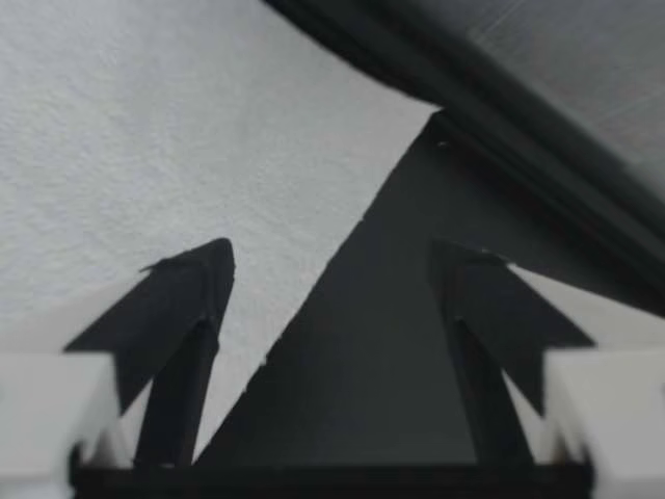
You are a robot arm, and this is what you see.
(1) Point to the sheet, then give the depth in millimetres.
Solution: <157, 136>, 227 mm
(2) Find the can and give the pixel.
Solution: no can in this image
